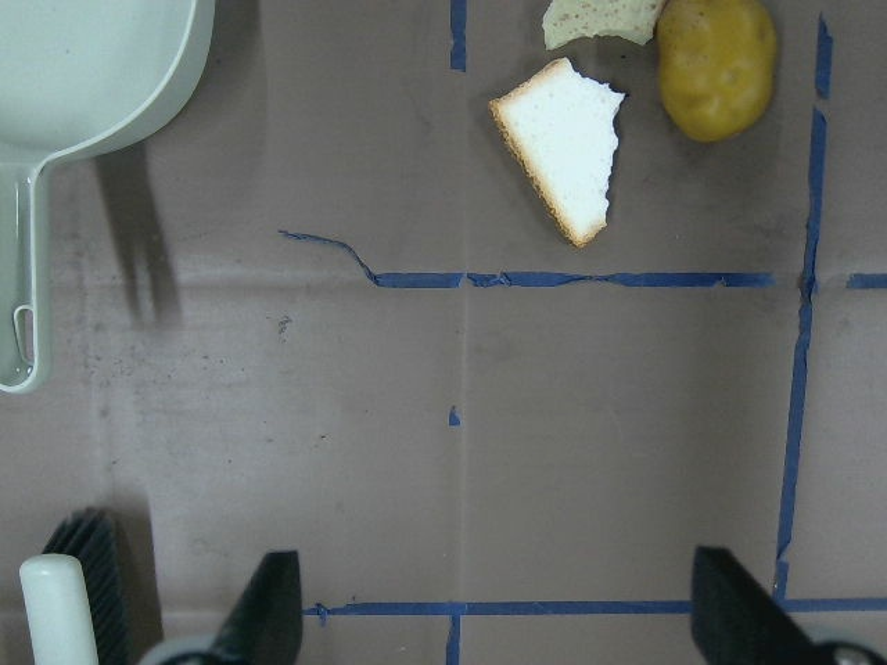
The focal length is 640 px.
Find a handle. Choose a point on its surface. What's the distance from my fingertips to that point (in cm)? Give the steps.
Where the fingertips would meet: pixel (493, 564), depth ~ 16.0 cm
Handle: pixel (32, 262), depth ~ 35.0 cm
Ahead = object depth - fingertip depth = 35.0 - 16.0 = 19.0 cm
Right of the fingertips ~ -23.7 cm
Down from the fingertips ~ -9.6 cm
Straight-line distance = sqrt(ahead**2 + right**2 + down**2) = sqrt(19.0**2 + (-23.7)**2 + (-9.6)**2) = 31.9 cm
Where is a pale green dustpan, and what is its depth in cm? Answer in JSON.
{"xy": [97, 72], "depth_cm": 41.0}
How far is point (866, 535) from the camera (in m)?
0.467
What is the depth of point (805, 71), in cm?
41.6
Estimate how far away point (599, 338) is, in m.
0.443
